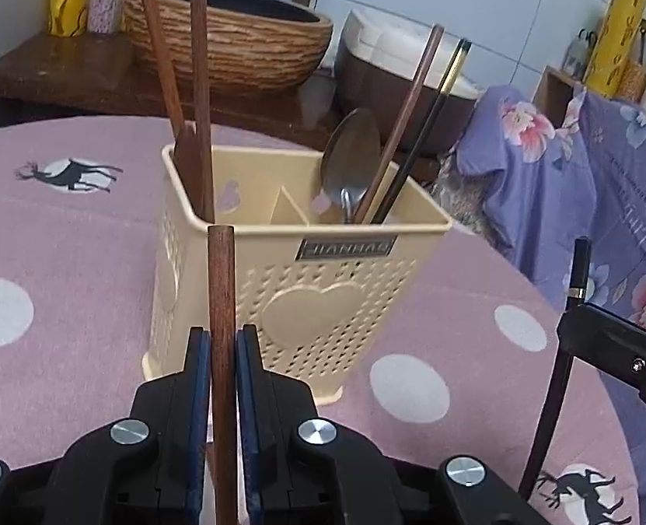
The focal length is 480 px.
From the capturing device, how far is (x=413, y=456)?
0.31 metres

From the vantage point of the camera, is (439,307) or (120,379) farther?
(439,307)

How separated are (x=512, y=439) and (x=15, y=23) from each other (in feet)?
3.11

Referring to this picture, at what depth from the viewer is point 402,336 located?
0.41 m

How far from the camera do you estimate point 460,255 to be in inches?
21.77

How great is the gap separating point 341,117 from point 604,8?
3.264 ft

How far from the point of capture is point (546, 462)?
1.111ft

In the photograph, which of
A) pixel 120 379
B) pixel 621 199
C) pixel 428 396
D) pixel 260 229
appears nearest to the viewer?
pixel 260 229

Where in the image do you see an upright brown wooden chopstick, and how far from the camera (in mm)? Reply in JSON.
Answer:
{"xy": [222, 288], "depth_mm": 125}

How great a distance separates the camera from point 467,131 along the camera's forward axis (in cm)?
79.8

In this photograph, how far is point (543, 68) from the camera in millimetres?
1187

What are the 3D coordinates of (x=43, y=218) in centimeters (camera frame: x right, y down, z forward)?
(-24.2, -3.5, 36.3)

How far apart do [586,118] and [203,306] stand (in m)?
1.15

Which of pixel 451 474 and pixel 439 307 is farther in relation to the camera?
pixel 439 307

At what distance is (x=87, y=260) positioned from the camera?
1.137 feet

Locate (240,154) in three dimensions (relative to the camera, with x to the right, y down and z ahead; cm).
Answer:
(-4.1, -5.5, 23.7)

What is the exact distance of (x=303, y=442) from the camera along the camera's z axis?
78 millimetres

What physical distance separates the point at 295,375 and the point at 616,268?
34.56 inches

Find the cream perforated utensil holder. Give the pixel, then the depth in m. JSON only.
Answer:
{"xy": [300, 295], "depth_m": 0.224}
